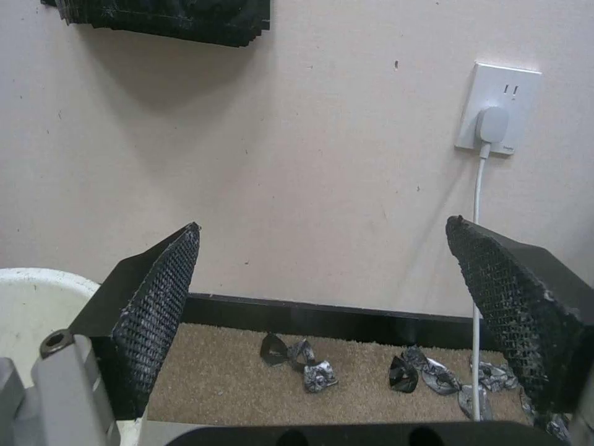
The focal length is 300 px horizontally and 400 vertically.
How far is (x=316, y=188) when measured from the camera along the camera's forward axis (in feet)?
1.578

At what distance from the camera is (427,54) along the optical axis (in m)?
0.405

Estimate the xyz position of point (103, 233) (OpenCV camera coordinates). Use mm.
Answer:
(-345, 13, 526)

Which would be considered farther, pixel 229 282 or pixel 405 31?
pixel 229 282

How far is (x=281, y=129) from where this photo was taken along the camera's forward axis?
1.469 feet

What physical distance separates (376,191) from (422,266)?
14.5 cm

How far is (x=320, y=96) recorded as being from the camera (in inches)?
16.88

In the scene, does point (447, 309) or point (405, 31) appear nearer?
point (405, 31)

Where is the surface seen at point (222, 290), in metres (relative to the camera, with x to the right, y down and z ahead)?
(-0.143, 0.096, 0.568)

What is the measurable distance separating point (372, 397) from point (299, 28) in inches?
17.51

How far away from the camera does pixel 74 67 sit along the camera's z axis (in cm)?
42.2

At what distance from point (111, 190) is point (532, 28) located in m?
0.648

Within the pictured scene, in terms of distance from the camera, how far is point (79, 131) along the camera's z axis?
0.457 m

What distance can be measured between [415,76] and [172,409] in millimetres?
522

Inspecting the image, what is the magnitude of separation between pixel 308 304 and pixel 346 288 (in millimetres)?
75

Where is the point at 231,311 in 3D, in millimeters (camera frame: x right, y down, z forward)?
(-127, 127, 574)

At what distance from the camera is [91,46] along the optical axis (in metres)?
0.412

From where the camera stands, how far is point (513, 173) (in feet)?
1.532

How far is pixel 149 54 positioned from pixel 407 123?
1.235 ft

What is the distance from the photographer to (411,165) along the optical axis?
46.3 cm
